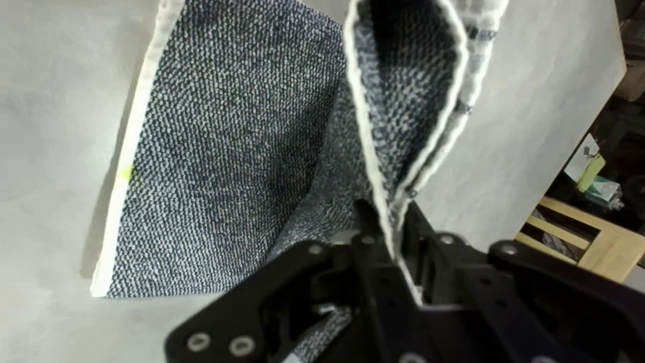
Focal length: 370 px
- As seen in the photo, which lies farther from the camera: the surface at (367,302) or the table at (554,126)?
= table at (554,126)
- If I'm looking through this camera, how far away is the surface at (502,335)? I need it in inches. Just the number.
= 3.1
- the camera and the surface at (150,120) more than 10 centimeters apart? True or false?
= true
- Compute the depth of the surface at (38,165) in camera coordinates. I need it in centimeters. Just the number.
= 21.1
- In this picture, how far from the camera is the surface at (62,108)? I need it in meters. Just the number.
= 0.206
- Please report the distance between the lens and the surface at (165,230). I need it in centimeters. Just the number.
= 26.3
